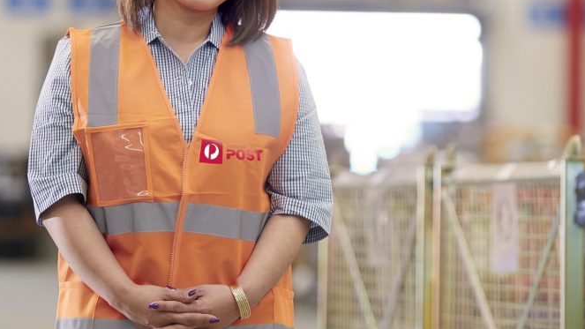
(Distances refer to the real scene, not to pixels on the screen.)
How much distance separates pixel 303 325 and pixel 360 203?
22.4ft

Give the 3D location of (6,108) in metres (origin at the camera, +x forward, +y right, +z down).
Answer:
(20.31, -4.62, -0.90)

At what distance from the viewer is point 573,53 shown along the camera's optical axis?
21.2 m

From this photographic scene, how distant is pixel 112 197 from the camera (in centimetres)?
236

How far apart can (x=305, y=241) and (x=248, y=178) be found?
23cm

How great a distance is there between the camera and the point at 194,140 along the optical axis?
2.35 metres

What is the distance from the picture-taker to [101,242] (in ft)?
7.68

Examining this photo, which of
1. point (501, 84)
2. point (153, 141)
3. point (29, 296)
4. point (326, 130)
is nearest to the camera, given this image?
point (153, 141)

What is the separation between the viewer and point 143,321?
2.32 meters

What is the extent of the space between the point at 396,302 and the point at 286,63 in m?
2.14

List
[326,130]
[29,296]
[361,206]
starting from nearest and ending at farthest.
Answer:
[361,206] → [29,296] → [326,130]

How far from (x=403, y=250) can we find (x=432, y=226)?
23 cm

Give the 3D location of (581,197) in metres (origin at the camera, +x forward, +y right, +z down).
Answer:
(3.38, 0.77, 0.09)

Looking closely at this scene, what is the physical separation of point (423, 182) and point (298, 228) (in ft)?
6.19

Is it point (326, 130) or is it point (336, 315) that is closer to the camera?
point (336, 315)

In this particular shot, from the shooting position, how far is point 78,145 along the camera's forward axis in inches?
94.0

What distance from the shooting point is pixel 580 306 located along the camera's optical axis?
134 inches

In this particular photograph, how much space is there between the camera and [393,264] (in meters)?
4.66

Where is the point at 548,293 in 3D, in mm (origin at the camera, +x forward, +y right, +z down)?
(3606, 730, 367)

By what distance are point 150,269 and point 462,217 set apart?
1965 millimetres

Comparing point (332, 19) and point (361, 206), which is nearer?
point (361, 206)

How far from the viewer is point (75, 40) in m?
2.42

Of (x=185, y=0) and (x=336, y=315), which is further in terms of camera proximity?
(x=336, y=315)
